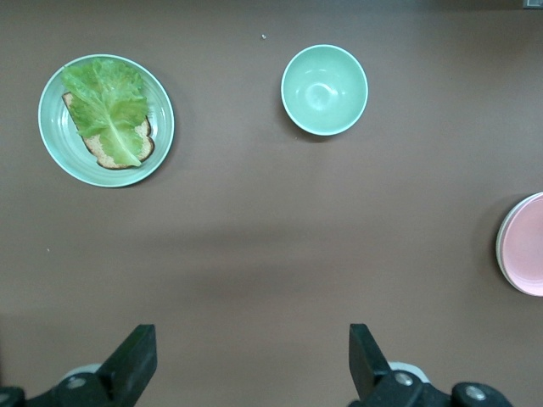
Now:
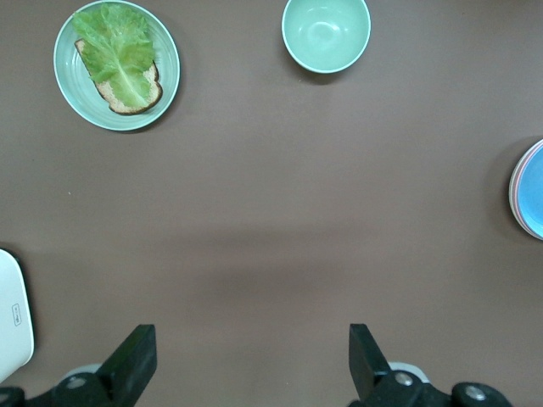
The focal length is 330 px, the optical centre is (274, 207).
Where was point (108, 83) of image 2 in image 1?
[97, 138]
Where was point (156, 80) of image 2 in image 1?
[148, 135]
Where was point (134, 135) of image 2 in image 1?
[122, 190]
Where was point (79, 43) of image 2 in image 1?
[67, 96]
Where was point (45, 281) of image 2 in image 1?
[15, 347]
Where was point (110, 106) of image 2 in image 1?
[98, 161]
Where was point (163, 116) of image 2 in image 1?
[155, 172]
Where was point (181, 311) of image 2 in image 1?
[168, 374]
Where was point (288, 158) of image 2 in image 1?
[284, 215]
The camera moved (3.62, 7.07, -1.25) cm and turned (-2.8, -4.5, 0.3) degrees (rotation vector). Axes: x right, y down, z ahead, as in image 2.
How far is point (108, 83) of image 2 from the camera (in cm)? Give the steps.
Same point in image 1: (97, 138)
Lens distortion: small
Without the rotation = (97, 138) rotated by (2.8, 4.5, -0.3) degrees = (127, 125)
Parallax in y = 125 - 83 = 42 px
Pixels from centre = 125 - 207 = -82 px
Depth = (focal length * move down - pixels from centre * move ahead) / parallax = (330 * 7.07 - (-82) * (-1.25)) / 42 = (2333.1 - 102.5) / 42 = 2230.6 / 42 = 53.1 cm
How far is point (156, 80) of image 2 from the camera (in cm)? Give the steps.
Same point in image 1: (148, 135)
Lens distortion: small
Without the rotation = (148, 135) rotated by (2.8, 4.5, -0.3) degrees = (175, 121)
Parallax in y = 121 - 80 = 41 px
Pixels from centre = 121 - 207 = -86 px
Depth = (focal length * move down - pixels from centre * move ahead) / parallax = (330 * 7.07 - (-86) * (-1.25)) / 41 = (2333.1 - 107.5) / 41 = 2225.6 / 41 = 54.3 cm
